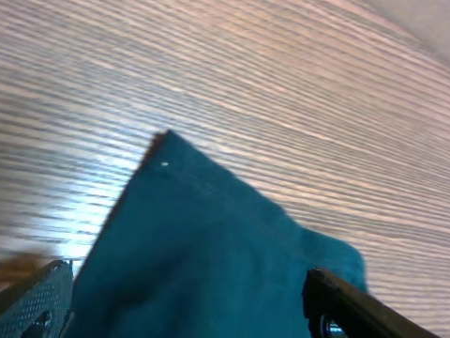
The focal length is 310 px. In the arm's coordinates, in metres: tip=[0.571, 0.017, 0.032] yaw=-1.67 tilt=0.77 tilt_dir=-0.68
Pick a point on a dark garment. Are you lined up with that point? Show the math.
Dark garment: pixel (202, 256)
Where the gripper would land if lowered vertically: (147, 263)
Offset right in the picture: about 0.026 m
Offset up in the picture: about 0.002 m
Picture right, in the arm's axes = (cos(yaw), sin(yaw)) = (cos(-1.67), sin(-1.67)) = (-0.099, -0.995)
Picture up, in the arm's axes = (-sin(yaw), cos(yaw)) = (0.995, -0.099)
Move = offset right * picture right + offset up * picture up = 0.026 * (-0.099, -0.995) + 0.002 * (0.995, -0.099) = (-0.001, -0.026) m
Target = tip + move = (0.571, 0.017) + (-0.001, -0.026) = (0.570, -0.009) m
Distance to move = sqrt((-0.001)^2 + (-0.026)^2) = 0.026 m
Lined up (within 0.02 m)? 0.026 >= 0.02, so no
